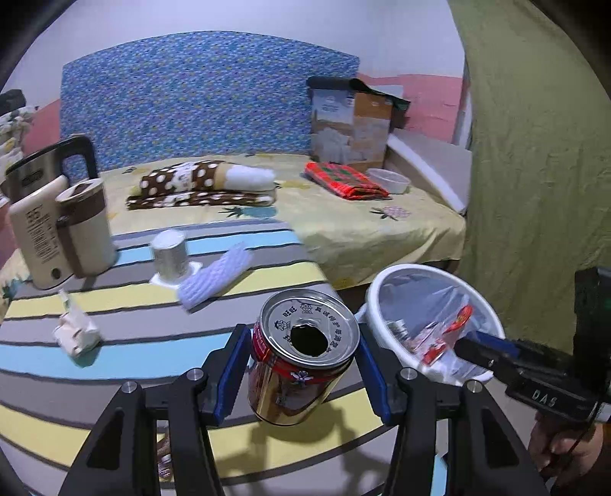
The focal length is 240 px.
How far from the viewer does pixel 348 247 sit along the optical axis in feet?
2.139

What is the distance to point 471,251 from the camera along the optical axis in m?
0.883

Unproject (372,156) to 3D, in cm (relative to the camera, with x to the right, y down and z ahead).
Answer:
(40.6, -64.7, 122.1)

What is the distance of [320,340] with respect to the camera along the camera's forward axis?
10.4 centimetres

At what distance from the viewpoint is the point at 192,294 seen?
9.68 inches

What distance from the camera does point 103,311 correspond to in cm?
21.9

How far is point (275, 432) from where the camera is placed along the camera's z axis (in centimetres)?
15.9

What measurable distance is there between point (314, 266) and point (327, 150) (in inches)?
45.09

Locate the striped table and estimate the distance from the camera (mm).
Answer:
(153, 366), 185 mm

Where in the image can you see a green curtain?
(535, 153)

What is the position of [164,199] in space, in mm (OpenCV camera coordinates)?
(-448, -217, 640)

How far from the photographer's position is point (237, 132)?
1.203 metres

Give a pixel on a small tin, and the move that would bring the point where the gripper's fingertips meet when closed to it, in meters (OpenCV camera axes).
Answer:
(170, 256), offset (-0.164, -0.048, 0.128)

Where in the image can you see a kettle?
[42, 229]

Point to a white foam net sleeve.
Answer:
(218, 279)

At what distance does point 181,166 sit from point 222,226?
429 millimetres

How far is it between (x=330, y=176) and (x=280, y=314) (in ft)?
3.085

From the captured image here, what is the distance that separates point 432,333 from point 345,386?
9.46 inches

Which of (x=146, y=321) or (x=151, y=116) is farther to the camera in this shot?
(x=151, y=116)

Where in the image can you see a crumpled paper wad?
[76, 332]

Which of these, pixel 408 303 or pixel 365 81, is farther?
pixel 365 81

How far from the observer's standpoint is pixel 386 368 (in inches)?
3.11

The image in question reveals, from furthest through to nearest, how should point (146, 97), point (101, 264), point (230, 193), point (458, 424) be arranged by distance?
point (146, 97)
point (230, 193)
point (101, 264)
point (458, 424)
